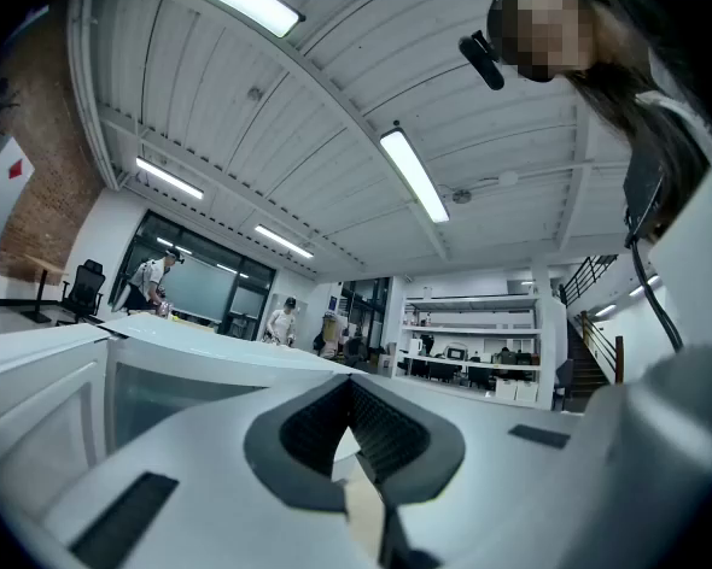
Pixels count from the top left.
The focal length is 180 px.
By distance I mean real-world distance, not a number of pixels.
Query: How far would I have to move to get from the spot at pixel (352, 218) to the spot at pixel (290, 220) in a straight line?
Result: 1.11 metres
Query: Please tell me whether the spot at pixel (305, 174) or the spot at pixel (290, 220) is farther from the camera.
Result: The spot at pixel (290, 220)
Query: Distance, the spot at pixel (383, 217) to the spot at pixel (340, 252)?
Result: 1.41 metres
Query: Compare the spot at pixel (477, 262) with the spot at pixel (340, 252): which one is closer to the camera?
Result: The spot at pixel (477, 262)
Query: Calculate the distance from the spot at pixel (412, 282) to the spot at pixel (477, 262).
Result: 1.82 metres
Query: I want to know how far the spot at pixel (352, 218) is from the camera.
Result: 2.83 metres
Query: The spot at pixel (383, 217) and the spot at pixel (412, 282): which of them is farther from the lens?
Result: The spot at pixel (412, 282)
